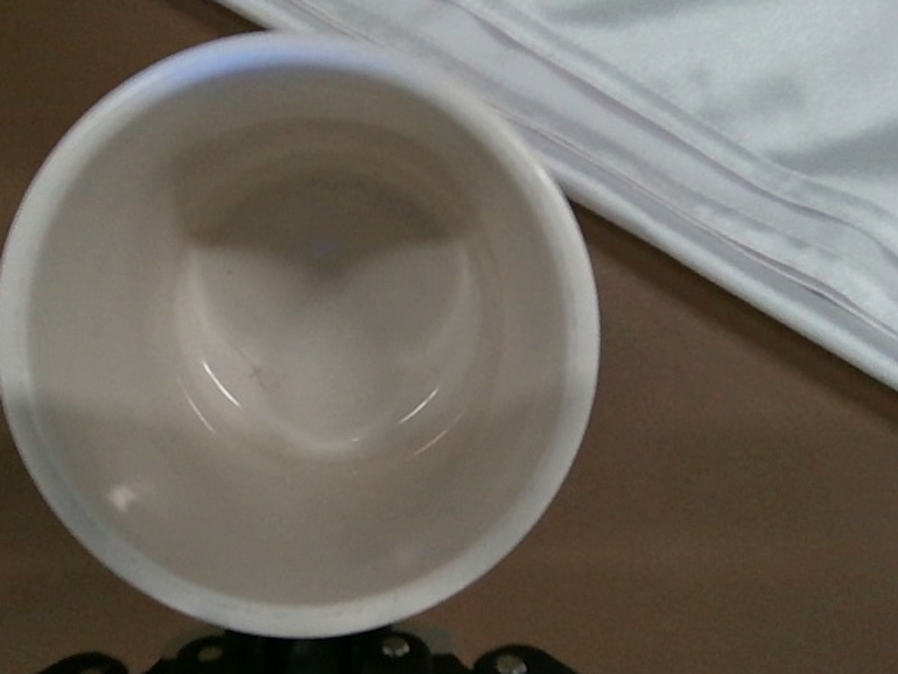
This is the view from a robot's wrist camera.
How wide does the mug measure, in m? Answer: 0.105 m
